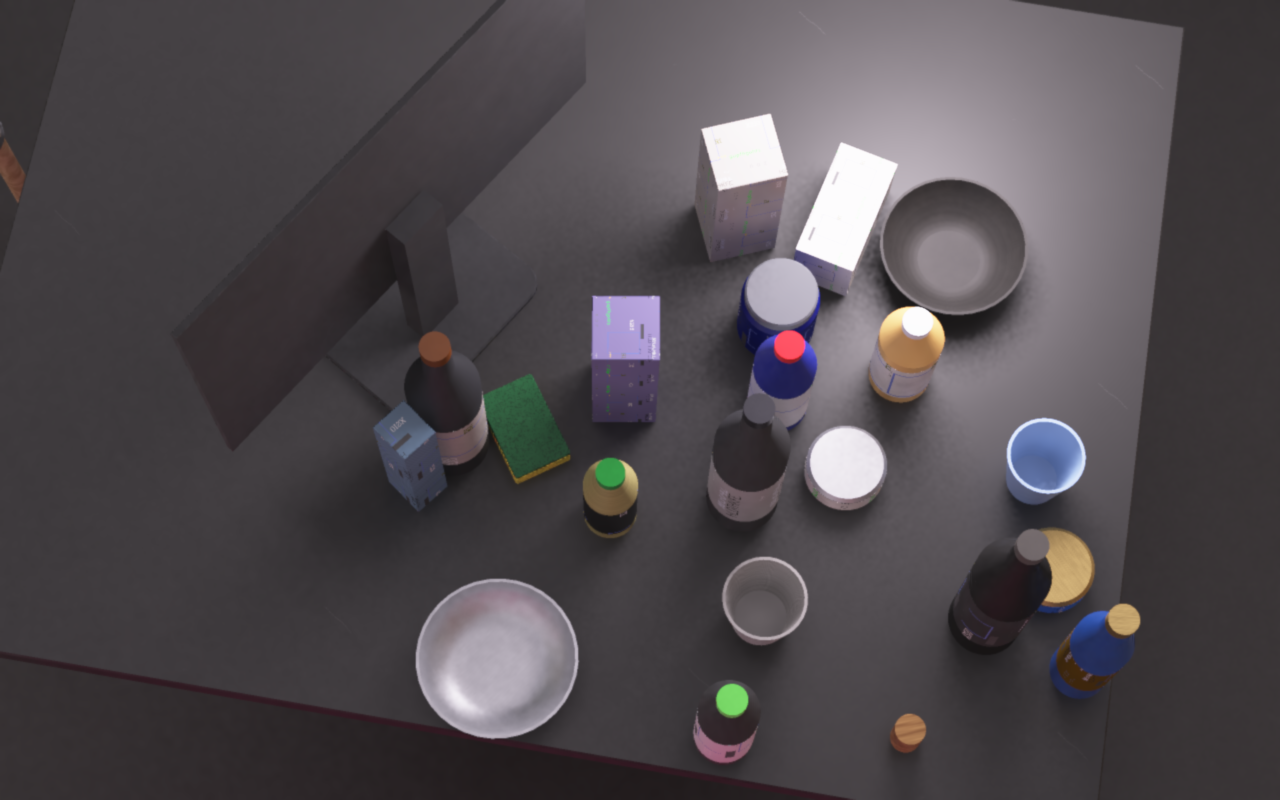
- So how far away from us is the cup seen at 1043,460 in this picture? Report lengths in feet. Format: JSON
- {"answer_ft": 8.4}
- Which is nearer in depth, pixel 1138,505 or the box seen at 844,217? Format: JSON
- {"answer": "box seen at 844,217"}
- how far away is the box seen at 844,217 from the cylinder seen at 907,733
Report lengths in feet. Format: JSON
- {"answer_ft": 1.8}
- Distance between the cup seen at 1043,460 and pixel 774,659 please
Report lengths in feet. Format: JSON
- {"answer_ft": 1.2}
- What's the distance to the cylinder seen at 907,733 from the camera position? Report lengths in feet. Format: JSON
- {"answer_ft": 7.9}
